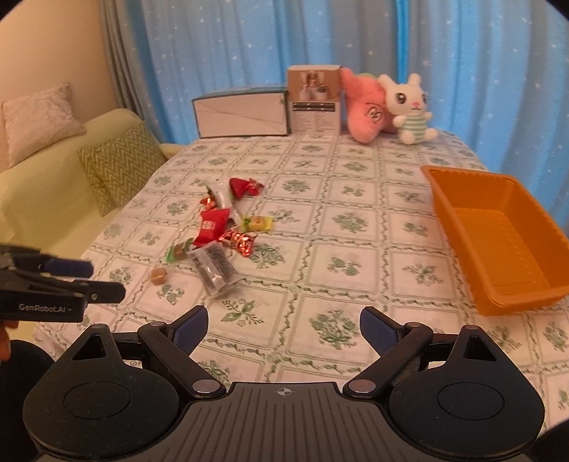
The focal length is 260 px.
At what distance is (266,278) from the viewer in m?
0.322

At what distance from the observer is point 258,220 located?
1.275 feet

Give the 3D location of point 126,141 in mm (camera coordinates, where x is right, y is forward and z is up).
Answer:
(-790, 1099, 526)

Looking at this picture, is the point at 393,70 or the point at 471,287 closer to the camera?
the point at 471,287

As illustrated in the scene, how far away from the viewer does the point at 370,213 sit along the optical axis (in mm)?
398

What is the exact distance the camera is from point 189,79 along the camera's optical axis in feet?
3.541

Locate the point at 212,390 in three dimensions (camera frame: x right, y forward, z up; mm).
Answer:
(-17, 55, -34)

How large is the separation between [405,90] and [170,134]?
1.314 m

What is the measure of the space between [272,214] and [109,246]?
0.292m

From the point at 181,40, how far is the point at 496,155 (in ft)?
4.722

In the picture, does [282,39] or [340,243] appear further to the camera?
[282,39]

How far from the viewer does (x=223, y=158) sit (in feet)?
1.951

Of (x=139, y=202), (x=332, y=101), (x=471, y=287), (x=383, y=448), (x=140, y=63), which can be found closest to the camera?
(x=383, y=448)

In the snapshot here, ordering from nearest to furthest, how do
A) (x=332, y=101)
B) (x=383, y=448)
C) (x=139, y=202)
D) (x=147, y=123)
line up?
(x=383, y=448) < (x=139, y=202) < (x=332, y=101) < (x=147, y=123)

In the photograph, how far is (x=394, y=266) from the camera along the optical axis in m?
0.315

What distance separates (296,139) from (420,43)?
512 mm

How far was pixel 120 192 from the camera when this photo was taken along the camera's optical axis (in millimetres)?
1094

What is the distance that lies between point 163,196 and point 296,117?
0.402 m

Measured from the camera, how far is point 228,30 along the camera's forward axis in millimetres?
796

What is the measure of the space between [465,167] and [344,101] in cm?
35.6

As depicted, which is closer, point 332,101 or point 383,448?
point 383,448

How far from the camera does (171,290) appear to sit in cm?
31.7

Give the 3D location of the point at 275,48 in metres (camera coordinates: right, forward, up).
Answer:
(-0.032, 0.818, 0.759)
